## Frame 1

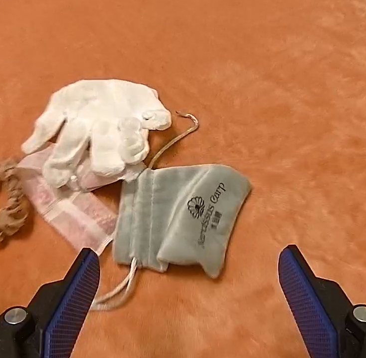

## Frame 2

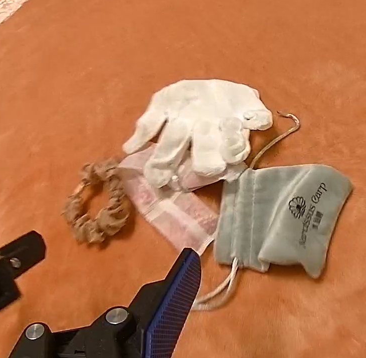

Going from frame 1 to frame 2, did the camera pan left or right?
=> Left.
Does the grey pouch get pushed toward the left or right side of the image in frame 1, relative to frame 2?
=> Left.
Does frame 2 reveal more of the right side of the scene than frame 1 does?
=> No.
